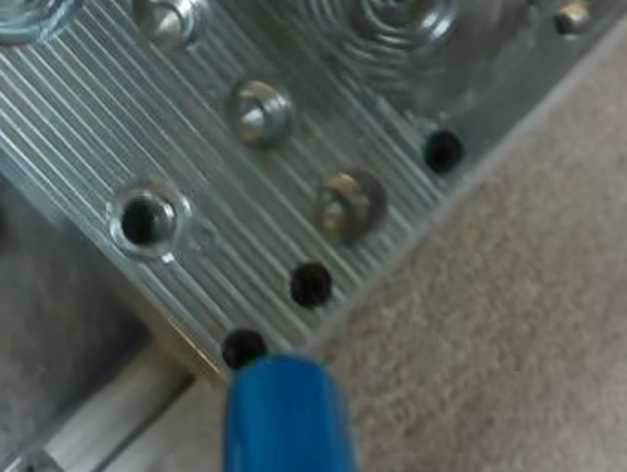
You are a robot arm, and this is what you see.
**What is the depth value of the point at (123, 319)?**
30.7 centimetres.

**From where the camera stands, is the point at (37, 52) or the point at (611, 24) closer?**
The point at (37, 52).

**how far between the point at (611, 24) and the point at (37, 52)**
14.2 centimetres.

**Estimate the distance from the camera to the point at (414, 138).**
26.9 centimetres.

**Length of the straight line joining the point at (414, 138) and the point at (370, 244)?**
2.8 centimetres.

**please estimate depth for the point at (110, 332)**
30.6 centimetres.

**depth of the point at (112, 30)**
25.0 centimetres.

